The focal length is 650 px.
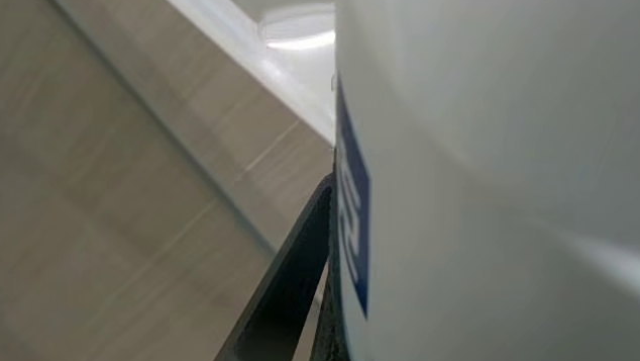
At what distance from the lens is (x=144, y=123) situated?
14.34 inches

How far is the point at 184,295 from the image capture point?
0.395 metres

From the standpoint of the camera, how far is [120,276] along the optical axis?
40.8 centimetres

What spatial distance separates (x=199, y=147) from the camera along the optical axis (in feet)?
1.167

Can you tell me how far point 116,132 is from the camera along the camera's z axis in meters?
0.373

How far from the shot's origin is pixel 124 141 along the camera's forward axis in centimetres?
37.3

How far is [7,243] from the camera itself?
0.430 metres

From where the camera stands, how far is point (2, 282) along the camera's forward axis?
0.444 meters

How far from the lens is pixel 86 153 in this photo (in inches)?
15.15
